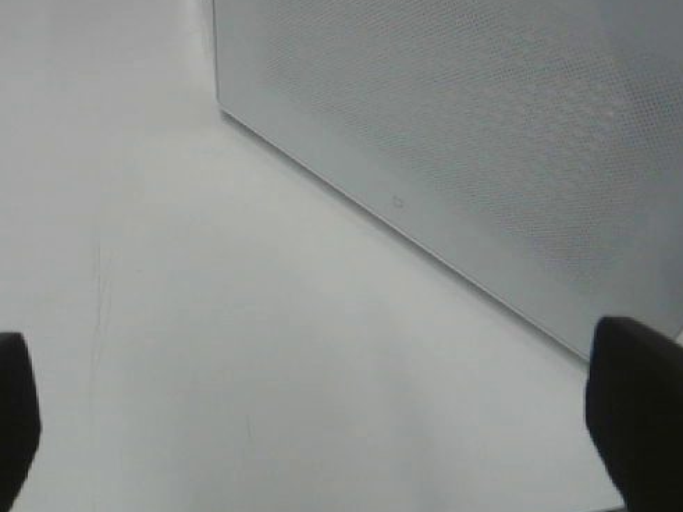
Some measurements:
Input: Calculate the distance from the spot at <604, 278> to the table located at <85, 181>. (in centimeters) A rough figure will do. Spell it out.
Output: thirty-five centimetres
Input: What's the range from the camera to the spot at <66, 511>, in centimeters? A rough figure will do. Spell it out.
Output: thirty-five centimetres
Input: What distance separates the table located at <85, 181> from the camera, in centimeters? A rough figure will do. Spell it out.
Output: forty-nine centimetres
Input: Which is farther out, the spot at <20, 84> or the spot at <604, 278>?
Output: the spot at <20, 84>
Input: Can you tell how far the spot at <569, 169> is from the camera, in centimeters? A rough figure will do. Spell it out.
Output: thirty-four centimetres
